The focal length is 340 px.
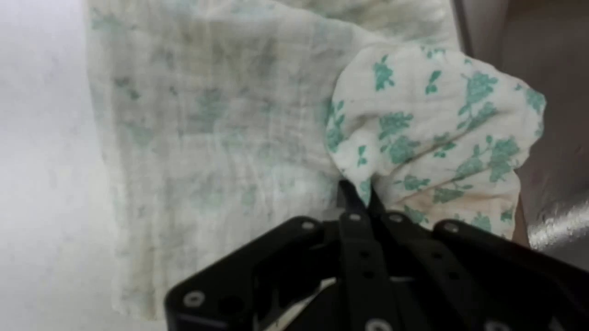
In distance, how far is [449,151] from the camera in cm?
15.2

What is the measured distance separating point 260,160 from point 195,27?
66mm

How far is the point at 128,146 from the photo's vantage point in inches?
6.22

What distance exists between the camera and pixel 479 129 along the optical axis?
0.493 ft

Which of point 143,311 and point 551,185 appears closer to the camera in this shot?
point 143,311

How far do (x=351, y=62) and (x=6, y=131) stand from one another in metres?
0.16

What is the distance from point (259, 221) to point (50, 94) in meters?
0.11

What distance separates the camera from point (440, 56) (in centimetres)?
14.5

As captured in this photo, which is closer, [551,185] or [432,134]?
[432,134]

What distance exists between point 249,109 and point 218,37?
34mm

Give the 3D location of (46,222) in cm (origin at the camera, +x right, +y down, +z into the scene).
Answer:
(-12.4, 2.7, 16.8)

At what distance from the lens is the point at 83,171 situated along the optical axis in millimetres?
161

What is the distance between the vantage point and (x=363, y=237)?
0.11m

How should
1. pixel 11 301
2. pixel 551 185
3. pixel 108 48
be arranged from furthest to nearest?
pixel 551 185
pixel 11 301
pixel 108 48

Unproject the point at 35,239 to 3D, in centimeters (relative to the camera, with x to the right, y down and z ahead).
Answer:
(-13.1, 3.6, 17.0)

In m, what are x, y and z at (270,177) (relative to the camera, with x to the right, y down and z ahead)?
(-0.013, 0.005, 0.169)

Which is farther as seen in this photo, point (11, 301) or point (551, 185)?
point (551, 185)

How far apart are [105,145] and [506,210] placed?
19.5 cm

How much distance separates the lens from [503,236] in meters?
0.17

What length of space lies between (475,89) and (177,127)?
0.443 ft

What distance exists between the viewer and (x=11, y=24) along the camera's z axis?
0.14 meters

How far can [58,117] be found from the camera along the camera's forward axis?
0.502 ft

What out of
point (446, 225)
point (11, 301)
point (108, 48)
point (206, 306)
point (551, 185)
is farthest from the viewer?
point (551, 185)
